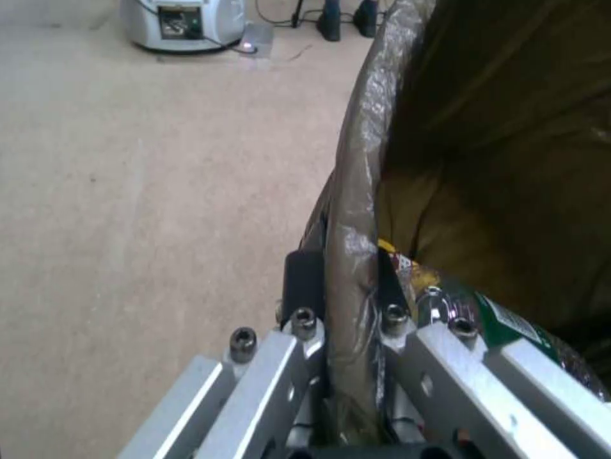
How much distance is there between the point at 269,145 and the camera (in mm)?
1017

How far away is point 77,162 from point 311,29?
1.308m

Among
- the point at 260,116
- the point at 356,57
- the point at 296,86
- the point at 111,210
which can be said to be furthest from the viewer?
the point at 356,57

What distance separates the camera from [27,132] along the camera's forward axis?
944 mm

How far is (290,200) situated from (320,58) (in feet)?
2.827

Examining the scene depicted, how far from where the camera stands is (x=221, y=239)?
0.756 m

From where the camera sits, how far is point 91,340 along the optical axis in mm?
578

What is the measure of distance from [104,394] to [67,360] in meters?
0.093

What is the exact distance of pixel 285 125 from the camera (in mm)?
1106

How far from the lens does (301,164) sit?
38.00 inches

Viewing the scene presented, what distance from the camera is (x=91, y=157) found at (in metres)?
0.898

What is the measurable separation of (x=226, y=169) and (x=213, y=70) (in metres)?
0.570

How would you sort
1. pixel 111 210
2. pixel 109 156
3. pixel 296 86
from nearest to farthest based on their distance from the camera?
pixel 111 210, pixel 109 156, pixel 296 86

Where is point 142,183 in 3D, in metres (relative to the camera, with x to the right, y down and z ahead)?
(-0.440, -0.094, 0.853)

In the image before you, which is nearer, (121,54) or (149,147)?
(149,147)

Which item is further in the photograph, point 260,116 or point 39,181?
point 260,116

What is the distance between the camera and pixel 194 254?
0.722 m

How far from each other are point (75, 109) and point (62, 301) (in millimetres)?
654

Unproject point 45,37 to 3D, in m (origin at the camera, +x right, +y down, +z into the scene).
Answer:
(-1.139, -0.629, 1.374)

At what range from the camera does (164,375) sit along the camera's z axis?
555 mm

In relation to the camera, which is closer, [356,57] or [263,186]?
[263,186]

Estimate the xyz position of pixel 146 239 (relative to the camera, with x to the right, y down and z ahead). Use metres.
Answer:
(-0.370, 0.018, 0.734)

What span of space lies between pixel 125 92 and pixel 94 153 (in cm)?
31.9
